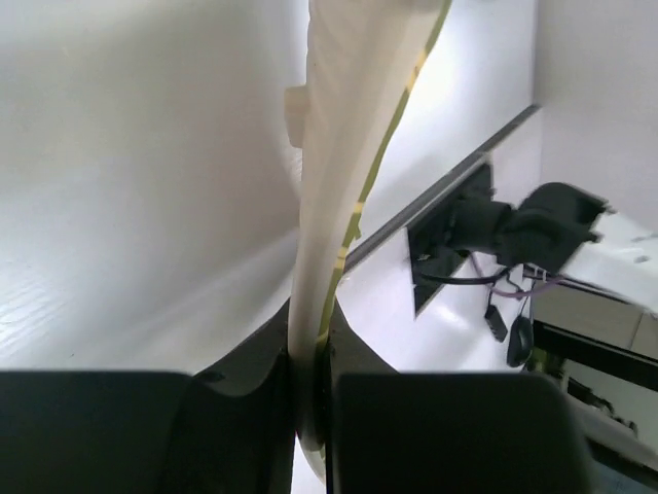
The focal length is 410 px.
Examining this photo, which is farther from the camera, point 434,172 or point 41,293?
point 434,172

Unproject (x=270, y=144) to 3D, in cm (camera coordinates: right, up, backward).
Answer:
(-4.2, 7.6, -28.9)

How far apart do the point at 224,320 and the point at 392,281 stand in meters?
0.204

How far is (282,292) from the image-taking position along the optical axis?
329 mm

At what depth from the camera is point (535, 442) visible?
30 mm

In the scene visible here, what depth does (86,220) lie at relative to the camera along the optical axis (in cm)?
21.3

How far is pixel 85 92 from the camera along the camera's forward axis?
19.9cm

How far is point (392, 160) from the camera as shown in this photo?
399mm

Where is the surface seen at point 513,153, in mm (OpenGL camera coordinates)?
(275, 144, -598)

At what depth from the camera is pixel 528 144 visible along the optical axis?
0.633m

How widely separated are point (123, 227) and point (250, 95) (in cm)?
11.8

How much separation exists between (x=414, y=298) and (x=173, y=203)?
31.9cm

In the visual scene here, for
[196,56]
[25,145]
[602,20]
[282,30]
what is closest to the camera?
[25,145]

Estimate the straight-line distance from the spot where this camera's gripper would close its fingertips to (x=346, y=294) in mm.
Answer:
237

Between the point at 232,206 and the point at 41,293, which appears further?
the point at 232,206

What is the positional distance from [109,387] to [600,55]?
70.3cm

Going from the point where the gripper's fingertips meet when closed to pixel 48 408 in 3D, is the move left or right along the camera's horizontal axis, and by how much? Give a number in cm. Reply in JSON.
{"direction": "left", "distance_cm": 1.7}

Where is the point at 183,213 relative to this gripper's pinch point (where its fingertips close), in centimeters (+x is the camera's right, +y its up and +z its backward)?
(-8.5, 4.0, -10.2)

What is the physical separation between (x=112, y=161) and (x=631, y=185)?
2.271 ft

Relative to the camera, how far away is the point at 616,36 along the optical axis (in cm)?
52.6

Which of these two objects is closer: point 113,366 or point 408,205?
point 113,366

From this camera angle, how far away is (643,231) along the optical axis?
1.301ft

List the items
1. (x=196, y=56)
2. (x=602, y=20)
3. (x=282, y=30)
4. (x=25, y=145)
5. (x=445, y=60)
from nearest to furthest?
(x=25, y=145)
(x=196, y=56)
(x=282, y=30)
(x=445, y=60)
(x=602, y=20)

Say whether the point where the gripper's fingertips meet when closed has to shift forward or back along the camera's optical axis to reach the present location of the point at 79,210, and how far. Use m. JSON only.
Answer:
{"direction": "forward", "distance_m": 0.059}

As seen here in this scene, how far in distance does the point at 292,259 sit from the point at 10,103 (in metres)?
0.202

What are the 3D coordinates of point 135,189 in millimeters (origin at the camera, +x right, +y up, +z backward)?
(-110, 34, -227)

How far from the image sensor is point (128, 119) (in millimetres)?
216
